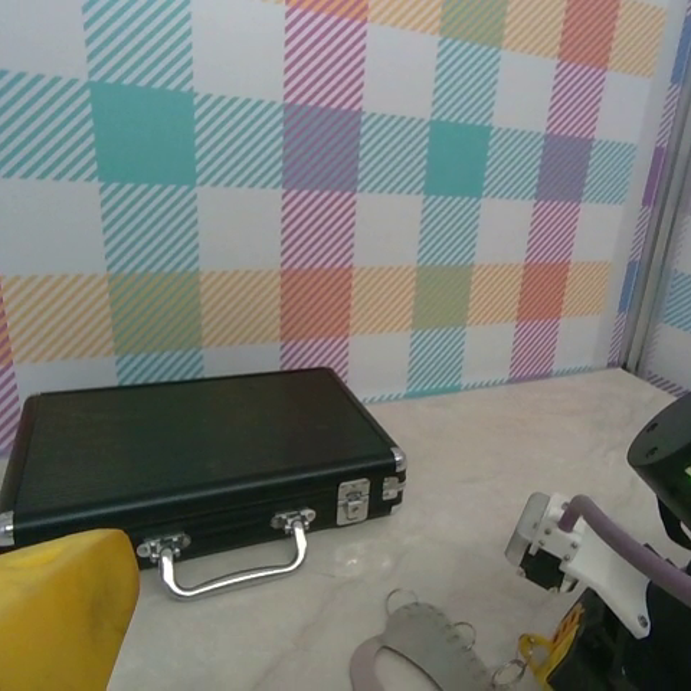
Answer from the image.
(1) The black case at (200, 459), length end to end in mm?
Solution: 291
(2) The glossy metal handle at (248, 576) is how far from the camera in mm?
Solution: 407
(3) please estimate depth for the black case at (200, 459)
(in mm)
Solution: 445
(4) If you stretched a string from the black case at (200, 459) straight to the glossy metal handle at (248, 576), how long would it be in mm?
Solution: 99
